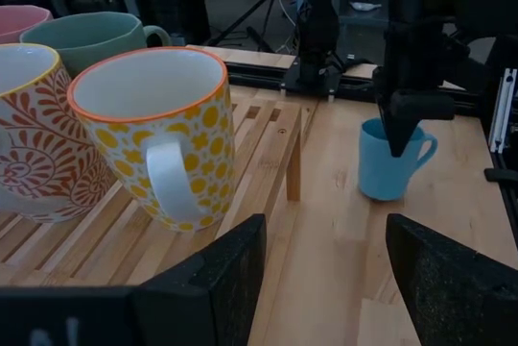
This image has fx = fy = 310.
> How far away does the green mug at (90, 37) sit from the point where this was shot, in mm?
~282 mm
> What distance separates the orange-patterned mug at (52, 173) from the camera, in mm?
~199 mm
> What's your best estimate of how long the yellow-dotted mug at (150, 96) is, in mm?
~118 mm
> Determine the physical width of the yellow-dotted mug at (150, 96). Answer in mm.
~72 mm
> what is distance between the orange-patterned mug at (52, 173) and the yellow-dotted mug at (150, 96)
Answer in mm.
~80 mm
